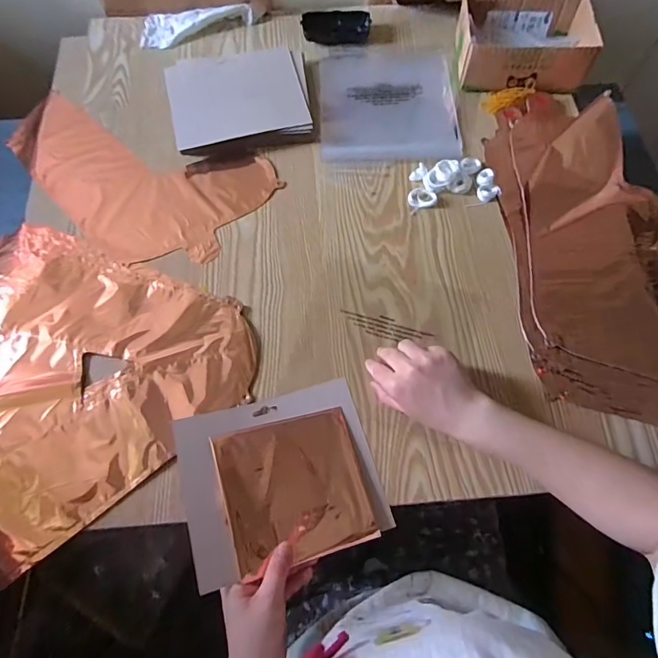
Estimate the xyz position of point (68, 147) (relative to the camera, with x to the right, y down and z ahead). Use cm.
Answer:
(-39.4, -27.4, 65.6)

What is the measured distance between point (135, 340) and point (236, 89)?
0.409m

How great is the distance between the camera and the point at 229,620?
14.93 inches

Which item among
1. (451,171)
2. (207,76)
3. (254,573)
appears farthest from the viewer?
(207,76)

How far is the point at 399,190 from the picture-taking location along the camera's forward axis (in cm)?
60.3

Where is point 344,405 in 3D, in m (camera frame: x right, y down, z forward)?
(0.018, 0.086, 0.486)

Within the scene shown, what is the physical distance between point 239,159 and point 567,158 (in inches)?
17.65

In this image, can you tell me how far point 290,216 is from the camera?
587 mm

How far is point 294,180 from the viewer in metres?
0.608

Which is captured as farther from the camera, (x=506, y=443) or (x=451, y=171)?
(x=451, y=171)

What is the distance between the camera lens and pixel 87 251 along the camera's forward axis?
569mm

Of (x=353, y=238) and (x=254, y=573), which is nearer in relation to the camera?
(x=254, y=573)

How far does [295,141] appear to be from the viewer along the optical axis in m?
0.626

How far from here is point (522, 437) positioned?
40.8cm

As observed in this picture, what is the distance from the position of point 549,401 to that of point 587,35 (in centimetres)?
54.1

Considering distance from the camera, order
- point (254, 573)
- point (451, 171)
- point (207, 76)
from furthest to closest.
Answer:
point (207, 76), point (451, 171), point (254, 573)

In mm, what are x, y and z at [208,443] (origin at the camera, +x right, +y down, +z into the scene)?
(-123, 117, 444)

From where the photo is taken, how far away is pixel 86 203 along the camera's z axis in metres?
0.606

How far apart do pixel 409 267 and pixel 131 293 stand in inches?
13.85

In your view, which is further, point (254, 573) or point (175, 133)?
point (175, 133)

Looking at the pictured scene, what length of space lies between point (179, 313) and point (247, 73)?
0.396 m

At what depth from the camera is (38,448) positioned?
0.469m

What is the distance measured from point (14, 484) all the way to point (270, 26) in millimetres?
771
